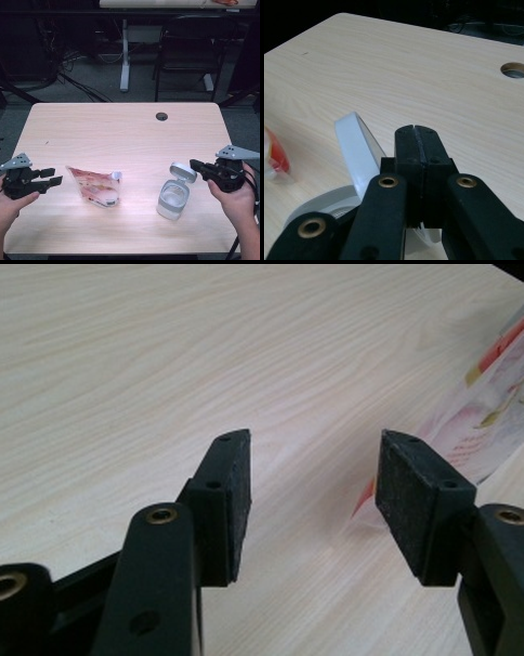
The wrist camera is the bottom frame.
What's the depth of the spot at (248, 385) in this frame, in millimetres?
284 millimetres

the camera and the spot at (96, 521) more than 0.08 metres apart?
Yes

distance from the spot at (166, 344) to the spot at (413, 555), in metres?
0.270 metres

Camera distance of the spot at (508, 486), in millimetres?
262 millimetres

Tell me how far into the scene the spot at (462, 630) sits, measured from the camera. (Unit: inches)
7.6 inches

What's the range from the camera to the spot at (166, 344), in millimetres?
298 millimetres

